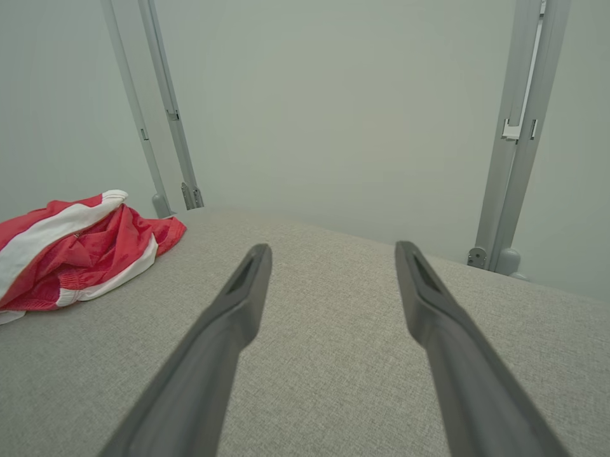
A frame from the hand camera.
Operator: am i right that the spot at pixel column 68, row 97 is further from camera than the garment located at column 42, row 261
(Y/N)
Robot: Y.
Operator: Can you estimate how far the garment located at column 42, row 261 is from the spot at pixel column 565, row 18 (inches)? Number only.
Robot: 31
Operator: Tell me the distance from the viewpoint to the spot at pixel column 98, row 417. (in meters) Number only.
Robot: 0.25
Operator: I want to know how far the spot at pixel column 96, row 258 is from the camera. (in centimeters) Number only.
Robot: 39
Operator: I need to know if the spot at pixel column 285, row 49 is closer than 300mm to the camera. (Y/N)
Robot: N.
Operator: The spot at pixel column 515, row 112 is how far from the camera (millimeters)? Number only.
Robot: 518
